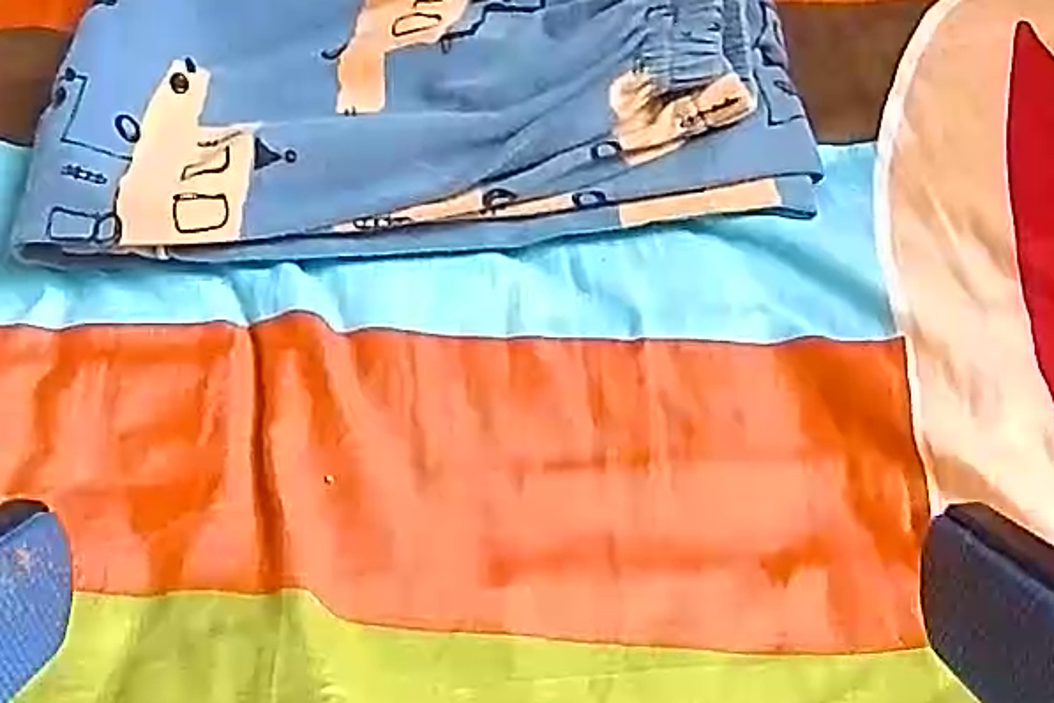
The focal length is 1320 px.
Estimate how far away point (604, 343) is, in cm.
34.3
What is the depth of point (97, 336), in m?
0.368
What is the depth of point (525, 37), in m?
0.394
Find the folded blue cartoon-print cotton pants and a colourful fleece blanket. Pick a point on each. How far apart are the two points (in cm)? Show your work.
Folded blue cartoon-print cotton pants: pixel (417, 68), depth ≈ 39.9 cm
Colourful fleece blanket: pixel (481, 483), depth ≈ 31.4 cm
Gap in the image plane ≈ 11.0 cm
Depth gap = 39.9 - 31.4 = 8.5 cm
Straight-line distance = sqrt(gap in the image plane^2 + depth gap^2) = sqrt(11.0^2 + 8.5^2) = 13.9 cm
